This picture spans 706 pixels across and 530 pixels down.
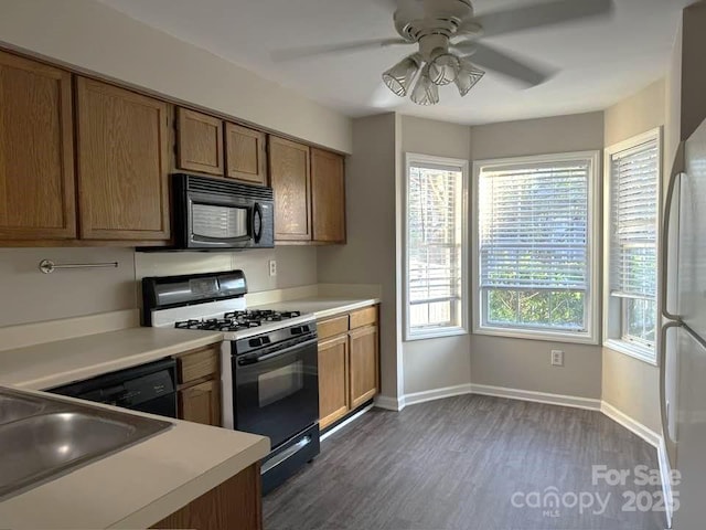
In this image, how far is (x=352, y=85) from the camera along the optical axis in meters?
3.21

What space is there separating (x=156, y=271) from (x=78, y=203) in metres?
0.79

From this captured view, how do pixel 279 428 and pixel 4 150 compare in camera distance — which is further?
pixel 279 428

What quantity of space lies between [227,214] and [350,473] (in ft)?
5.46

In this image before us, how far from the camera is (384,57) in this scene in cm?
274

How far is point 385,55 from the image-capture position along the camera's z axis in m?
2.71

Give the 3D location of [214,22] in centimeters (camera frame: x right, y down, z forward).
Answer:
(-64, -112, 229)

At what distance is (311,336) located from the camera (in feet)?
10.0

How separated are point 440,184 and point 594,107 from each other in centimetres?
129

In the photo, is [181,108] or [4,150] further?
[181,108]

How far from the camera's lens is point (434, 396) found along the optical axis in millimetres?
4250

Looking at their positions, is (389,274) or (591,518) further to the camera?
(389,274)

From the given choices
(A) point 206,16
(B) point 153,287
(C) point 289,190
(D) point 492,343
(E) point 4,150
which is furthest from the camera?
(D) point 492,343

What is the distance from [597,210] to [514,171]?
724 millimetres

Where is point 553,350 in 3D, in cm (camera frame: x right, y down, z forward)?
(166, 71, 409)

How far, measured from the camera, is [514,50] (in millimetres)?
2652

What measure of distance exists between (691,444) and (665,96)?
99.3 inches

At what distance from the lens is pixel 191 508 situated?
94 centimetres

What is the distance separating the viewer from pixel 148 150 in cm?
241

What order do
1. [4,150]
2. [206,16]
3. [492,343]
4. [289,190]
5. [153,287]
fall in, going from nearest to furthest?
1. [4,150]
2. [206,16]
3. [153,287]
4. [289,190]
5. [492,343]

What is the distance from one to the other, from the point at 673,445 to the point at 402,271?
2.17 m

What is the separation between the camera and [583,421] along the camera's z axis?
369 centimetres

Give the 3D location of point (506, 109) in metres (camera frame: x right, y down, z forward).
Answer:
(1.18, -1.19, 3.81)
